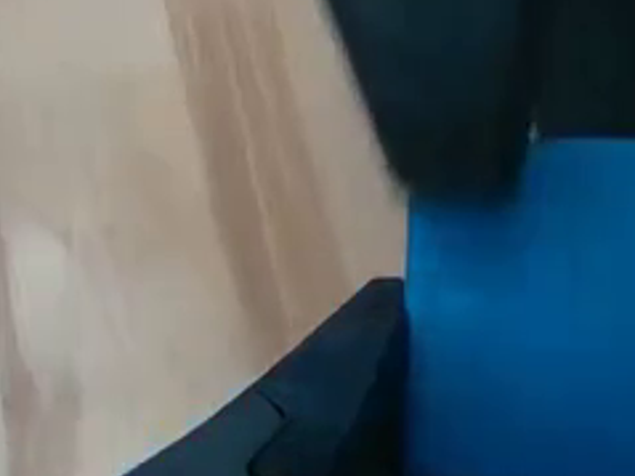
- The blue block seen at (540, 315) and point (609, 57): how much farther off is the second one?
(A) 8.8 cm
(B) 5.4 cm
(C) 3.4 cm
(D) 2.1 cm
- (D) 2.1 cm
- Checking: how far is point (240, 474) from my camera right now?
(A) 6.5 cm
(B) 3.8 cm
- (A) 6.5 cm
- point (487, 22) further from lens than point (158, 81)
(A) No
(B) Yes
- (A) No
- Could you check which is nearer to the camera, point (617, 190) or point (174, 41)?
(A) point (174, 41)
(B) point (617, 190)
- (B) point (617, 190)
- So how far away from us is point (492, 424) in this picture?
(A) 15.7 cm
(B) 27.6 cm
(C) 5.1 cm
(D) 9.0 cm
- (D) 9.0 cm
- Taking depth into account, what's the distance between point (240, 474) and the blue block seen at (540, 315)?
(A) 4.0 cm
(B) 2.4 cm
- (A) 4.0 cm
